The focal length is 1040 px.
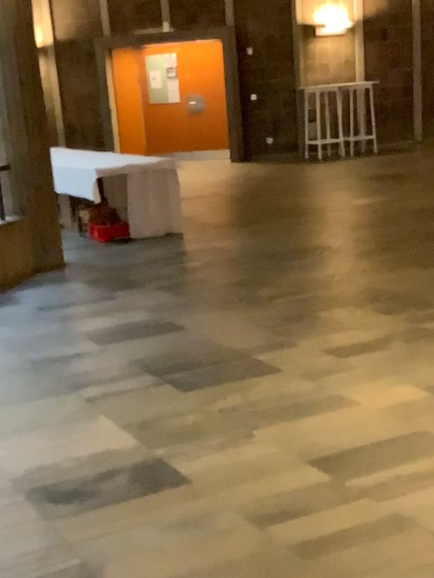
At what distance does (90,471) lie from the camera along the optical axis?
423cm

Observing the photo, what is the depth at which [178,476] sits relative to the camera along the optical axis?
411 cm

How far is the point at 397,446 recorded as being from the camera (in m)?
4.24

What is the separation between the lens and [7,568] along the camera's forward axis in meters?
3.42

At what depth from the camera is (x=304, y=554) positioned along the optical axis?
3.36 m

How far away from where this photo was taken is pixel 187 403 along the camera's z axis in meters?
4.98
